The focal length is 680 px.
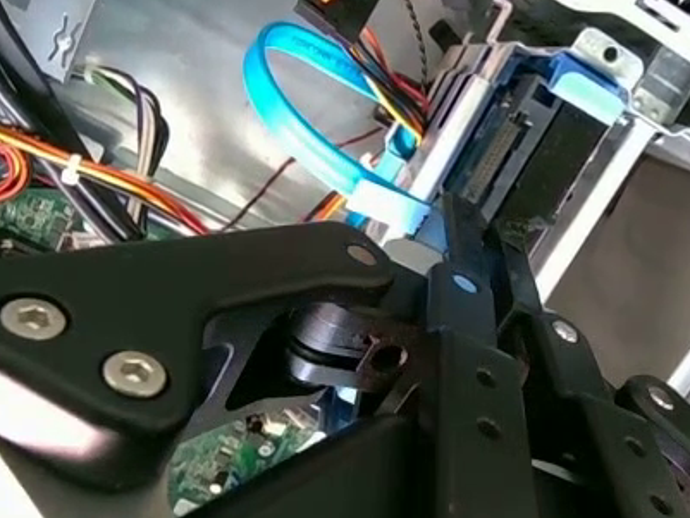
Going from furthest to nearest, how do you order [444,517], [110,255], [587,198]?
[587,198] → [110,255] → [444,517]

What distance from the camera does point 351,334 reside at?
11.0 centimetres

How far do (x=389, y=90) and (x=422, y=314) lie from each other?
0.339 ft

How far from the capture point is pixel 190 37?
0.308 metres

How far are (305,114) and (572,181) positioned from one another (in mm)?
174

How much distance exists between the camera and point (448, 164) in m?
0.171

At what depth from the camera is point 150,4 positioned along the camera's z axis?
0.305 metres

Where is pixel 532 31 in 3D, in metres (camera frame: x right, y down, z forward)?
(0.050, -0.061, 0.181)

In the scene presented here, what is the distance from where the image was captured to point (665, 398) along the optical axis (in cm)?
11.1

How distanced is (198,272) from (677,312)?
0.171 metres

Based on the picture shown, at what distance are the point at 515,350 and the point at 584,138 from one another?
68mm

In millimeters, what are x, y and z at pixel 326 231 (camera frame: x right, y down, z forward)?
(-3, -5, 116)

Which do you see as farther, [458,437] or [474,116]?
[474,116]

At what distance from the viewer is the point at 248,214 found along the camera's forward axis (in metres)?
0.330

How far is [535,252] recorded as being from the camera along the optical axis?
0.171 meters

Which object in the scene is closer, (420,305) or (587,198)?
(420,305)

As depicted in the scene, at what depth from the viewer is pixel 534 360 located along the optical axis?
0.111 meters

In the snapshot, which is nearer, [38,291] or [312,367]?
[38,291]

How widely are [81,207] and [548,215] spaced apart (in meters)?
0.157

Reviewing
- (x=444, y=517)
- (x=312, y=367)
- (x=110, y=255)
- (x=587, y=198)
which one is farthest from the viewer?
(x=587, y=198)

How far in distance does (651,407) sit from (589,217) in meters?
0.069

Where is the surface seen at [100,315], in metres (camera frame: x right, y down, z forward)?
(-0.027, 0.007, 0.080)

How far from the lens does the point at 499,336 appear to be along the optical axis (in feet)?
0.399
